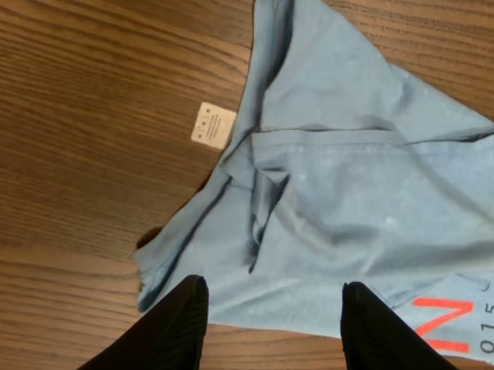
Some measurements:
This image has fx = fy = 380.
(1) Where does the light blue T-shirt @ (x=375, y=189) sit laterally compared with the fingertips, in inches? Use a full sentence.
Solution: The side-to-side move that centers the gripper on the light blue T-shirt @ (x=375, y=189) is 2.8 inches right.
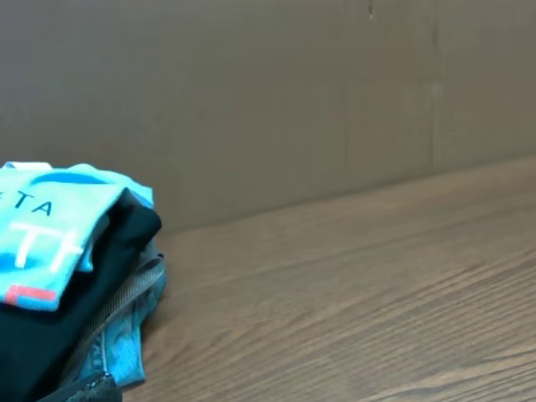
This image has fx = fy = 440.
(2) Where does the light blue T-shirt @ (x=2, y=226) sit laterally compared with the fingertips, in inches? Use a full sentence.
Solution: The side-to-side move that centers the gripper on the light blue T-shirt @ (x=2, y=226) is 8.6 inches left.
